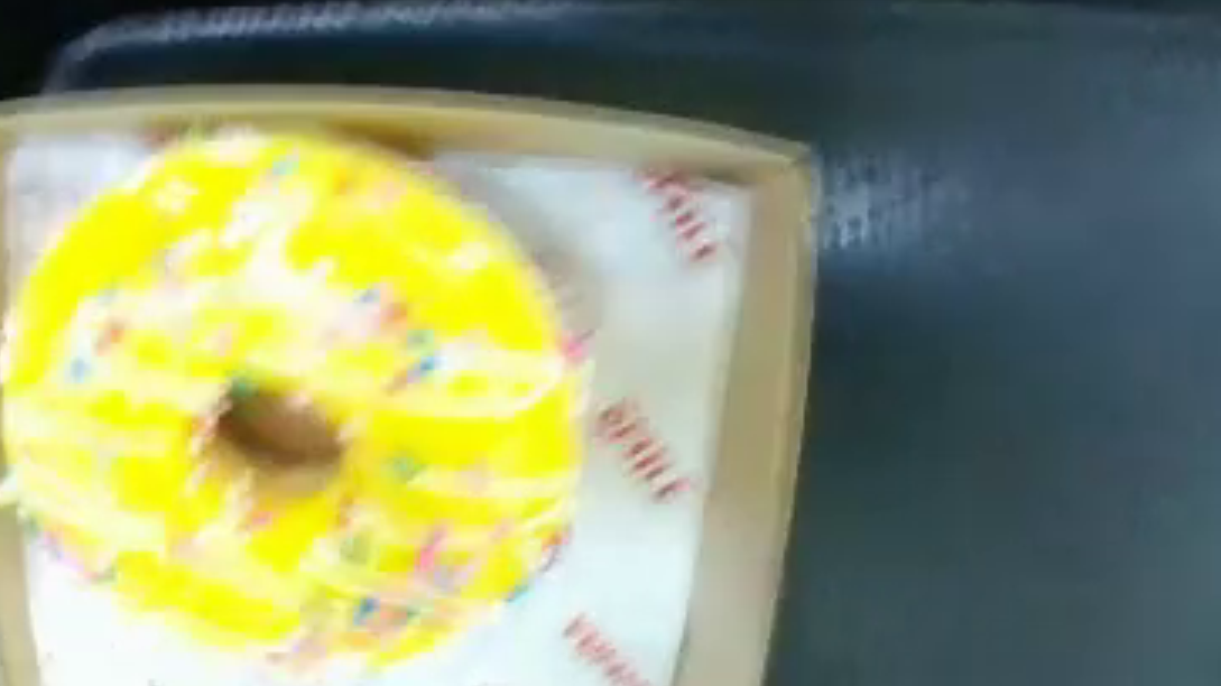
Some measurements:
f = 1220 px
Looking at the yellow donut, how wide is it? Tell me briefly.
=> About 0.091 metres.
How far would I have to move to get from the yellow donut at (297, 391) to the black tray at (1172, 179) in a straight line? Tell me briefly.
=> roughly 0.153 metres
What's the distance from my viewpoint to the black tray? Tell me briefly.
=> 0.188 metres, roughly.
